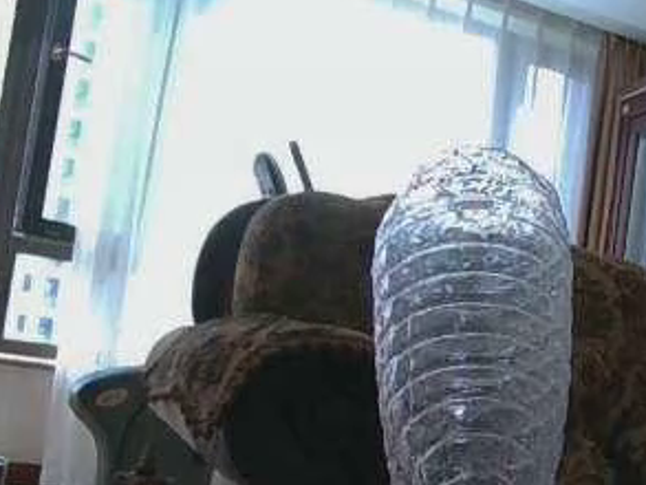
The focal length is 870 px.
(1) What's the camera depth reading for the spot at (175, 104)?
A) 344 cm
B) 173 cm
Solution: A) 344 cm
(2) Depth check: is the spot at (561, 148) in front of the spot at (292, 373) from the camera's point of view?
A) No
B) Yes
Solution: A) No
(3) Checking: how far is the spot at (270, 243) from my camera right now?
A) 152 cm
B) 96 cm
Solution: A) 152 cm
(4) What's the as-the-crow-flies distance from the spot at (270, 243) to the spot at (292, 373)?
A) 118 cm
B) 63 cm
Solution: B) 63 cm
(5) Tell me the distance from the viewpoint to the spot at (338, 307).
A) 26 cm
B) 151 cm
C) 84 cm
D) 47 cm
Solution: B) 151 cm
